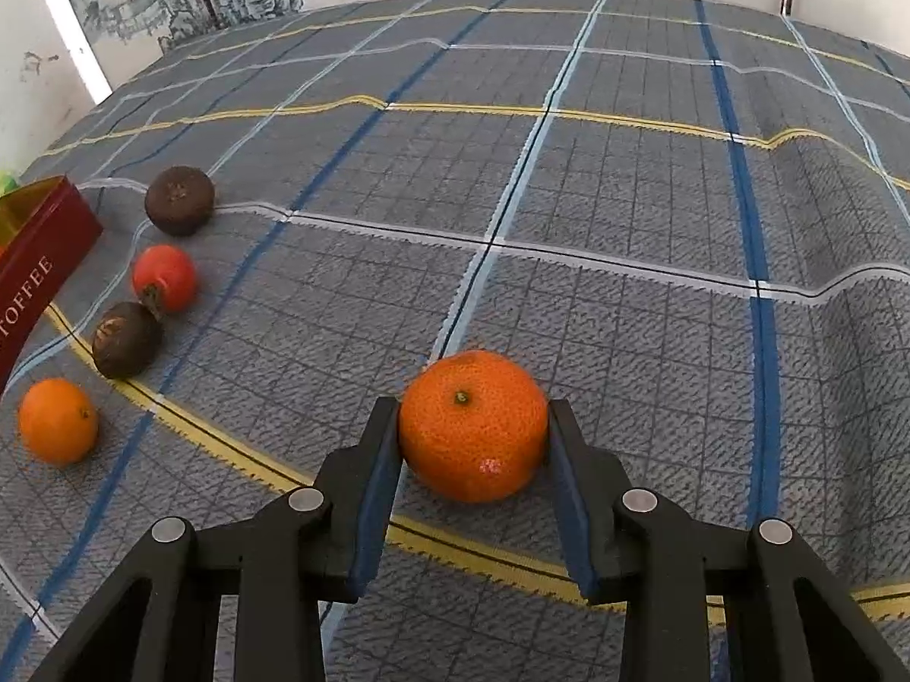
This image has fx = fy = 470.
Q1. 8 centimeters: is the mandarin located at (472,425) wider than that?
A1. No

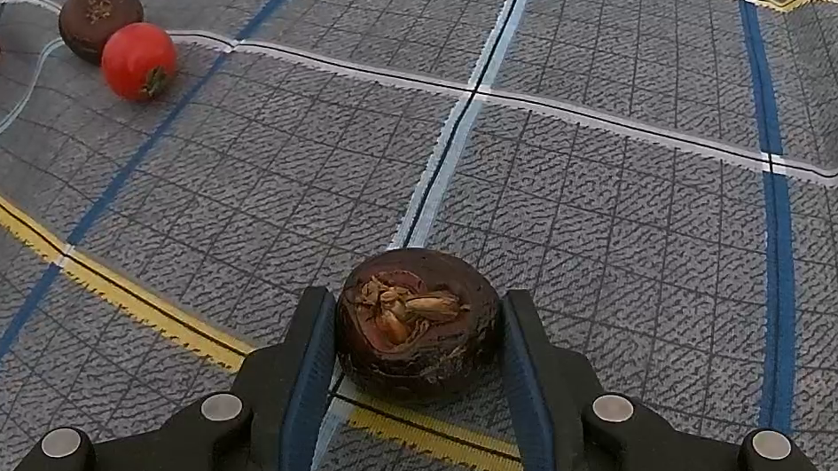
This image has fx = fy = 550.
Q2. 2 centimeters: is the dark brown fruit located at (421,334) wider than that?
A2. Yes

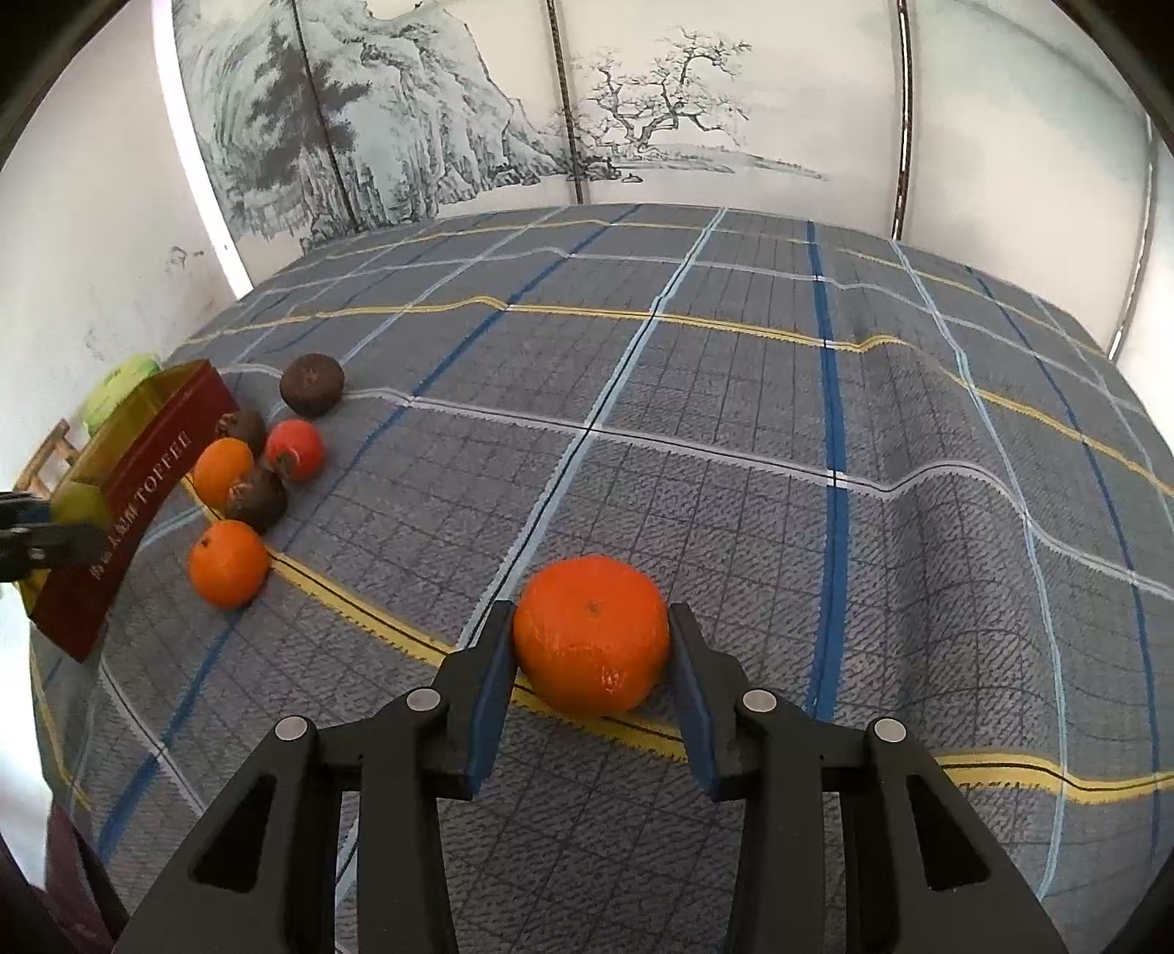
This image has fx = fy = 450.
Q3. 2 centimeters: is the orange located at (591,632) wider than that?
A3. Yes

